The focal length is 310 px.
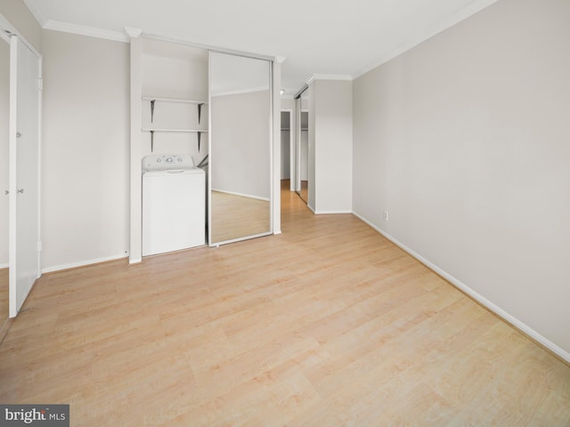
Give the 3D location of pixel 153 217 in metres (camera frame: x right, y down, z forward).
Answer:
(-1.56, 0.05, 3.63)

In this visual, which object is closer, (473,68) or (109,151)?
(473,68)

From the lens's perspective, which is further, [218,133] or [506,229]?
[218,133]

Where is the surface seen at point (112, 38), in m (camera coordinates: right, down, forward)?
(-1.86, -1.89, 3.31)

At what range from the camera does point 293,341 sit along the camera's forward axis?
208 centimetres

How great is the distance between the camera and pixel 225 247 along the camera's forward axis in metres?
4.02

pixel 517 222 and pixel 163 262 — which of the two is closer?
pixel 517 222

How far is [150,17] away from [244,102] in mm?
1397

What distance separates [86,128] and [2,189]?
51.4 inches

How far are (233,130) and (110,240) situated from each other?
199 cm

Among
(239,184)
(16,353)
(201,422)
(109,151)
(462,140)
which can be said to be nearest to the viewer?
(201,422)

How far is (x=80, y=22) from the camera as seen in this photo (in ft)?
10.0

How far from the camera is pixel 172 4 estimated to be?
2.75 meters

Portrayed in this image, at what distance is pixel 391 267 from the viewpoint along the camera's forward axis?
3346 mm

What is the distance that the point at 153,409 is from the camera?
152cm

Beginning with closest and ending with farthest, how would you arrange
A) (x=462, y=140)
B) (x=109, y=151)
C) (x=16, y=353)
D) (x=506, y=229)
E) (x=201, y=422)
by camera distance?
(x=201, y=422) < (x=16, y=353) < (x=506, y=229) < (x=462, y=140) < (x=109, y=151)

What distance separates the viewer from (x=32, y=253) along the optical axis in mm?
2840

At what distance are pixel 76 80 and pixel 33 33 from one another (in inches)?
19.2

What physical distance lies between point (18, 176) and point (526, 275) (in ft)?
12.7

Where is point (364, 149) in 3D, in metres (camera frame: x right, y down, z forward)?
(1.33, -1.08, 5.12)

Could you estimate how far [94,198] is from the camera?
339 cm

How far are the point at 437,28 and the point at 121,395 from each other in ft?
13.1

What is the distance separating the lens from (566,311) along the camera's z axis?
1918 mm
